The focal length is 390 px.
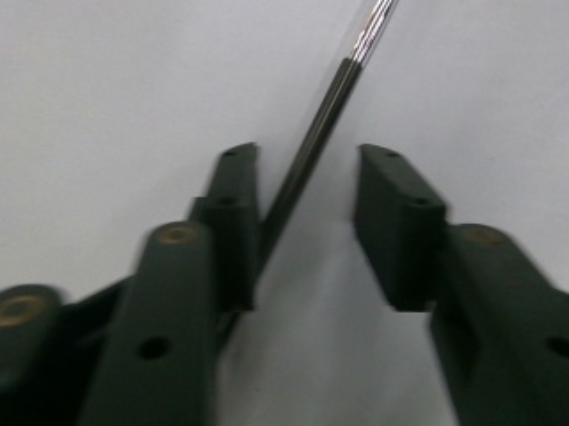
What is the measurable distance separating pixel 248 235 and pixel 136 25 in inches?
2.67

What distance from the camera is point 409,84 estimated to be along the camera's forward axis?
105 mm

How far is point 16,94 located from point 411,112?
0.347ft

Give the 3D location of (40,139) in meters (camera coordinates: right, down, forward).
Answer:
(-0.065, -0.020, 0.102)

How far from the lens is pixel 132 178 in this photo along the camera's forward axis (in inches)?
4.07

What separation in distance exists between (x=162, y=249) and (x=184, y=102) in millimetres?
51

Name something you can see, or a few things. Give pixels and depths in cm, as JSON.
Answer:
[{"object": "thin dark pen", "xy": [319, 125], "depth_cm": 10.4}]

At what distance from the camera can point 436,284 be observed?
0.240 ft

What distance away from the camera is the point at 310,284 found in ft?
0.352

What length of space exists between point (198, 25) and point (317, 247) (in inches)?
2.66

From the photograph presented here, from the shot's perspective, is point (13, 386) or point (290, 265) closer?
point (13, 386)

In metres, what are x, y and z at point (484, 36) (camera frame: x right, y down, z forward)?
(0.055, -0.049, 0.105)

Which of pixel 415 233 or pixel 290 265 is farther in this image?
pixel 290 265

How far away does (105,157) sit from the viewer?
0.337ft

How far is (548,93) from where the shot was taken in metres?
0.107

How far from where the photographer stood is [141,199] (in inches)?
4.08

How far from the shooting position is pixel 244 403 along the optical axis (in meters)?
0.108

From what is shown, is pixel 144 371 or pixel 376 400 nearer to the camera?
pixel 144 371
